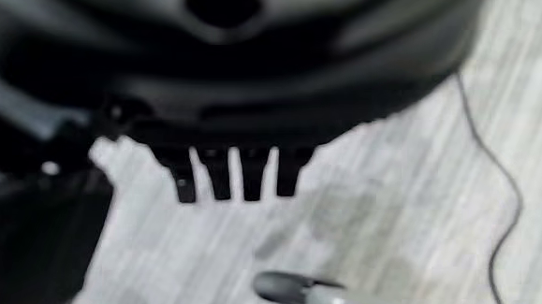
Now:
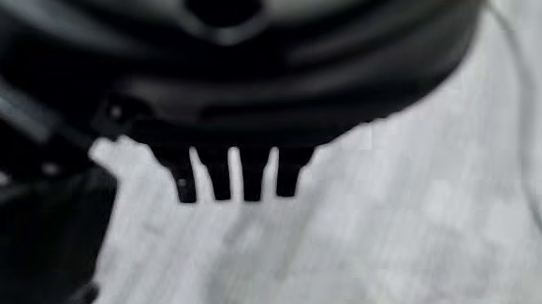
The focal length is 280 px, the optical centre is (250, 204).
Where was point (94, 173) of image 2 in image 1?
on the gripper
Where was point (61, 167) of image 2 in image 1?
on the gripper
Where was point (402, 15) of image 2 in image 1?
on the gripper
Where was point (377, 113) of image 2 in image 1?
on the gripper
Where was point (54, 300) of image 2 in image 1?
on the gripper
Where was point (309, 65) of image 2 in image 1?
on the gripper
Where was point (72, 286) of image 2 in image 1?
on the gripper
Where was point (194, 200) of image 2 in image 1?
on the gripper
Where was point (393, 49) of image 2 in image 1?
on the gripper
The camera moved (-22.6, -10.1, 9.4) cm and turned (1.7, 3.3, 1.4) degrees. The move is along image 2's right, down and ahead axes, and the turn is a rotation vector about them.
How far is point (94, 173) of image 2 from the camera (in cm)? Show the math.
Match in image 1: it moves with the camera, so can't triangulate
Depth by eye ≈ 6.6 cm
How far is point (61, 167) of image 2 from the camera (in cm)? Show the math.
Match in image 1: it moves with the camera, so can't triangulate
Depth by eye ≈ 5.8 cm
